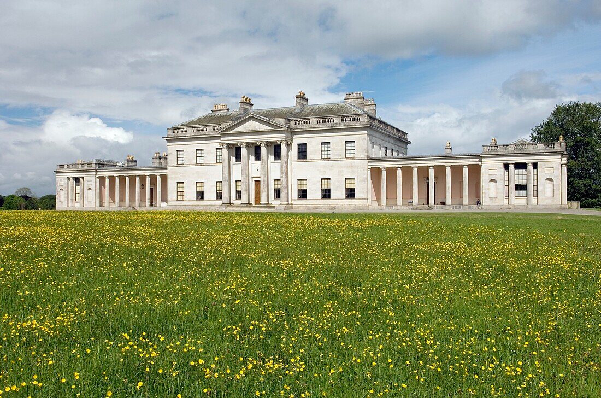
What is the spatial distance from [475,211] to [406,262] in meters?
38.1

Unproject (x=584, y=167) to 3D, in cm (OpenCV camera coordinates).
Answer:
(3644, -410, 6594)

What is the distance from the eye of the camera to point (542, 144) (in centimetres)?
5531

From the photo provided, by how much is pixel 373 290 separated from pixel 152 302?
450cm

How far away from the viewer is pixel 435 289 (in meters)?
11.2

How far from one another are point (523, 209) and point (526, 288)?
44219 millimetres

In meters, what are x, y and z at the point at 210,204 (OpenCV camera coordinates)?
(-11.93, 0.76, 67.88)

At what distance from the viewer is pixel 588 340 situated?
8164 millimetres

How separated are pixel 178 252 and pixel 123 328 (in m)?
7.57

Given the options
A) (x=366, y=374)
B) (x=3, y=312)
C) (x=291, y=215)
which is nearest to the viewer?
(x=366, y=374)

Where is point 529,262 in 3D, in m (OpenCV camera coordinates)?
(6.53, 1.80, 14.70)

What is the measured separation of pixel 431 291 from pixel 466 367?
406 centimetres

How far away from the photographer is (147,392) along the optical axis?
6195mm

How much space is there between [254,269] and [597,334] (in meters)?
7.58

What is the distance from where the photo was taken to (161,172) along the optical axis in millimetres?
73750

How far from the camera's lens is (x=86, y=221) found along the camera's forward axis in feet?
99.1

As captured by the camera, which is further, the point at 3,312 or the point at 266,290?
the point at 266,290

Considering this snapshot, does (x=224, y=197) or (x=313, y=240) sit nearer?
(x=313, y=240)

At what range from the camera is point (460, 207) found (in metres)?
55.9

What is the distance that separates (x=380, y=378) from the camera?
6793 mm

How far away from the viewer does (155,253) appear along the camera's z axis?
50.7 ft

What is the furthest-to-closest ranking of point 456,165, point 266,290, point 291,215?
point 456,165, point 291,215, point 266,290

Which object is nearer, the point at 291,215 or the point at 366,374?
the point at 366,374
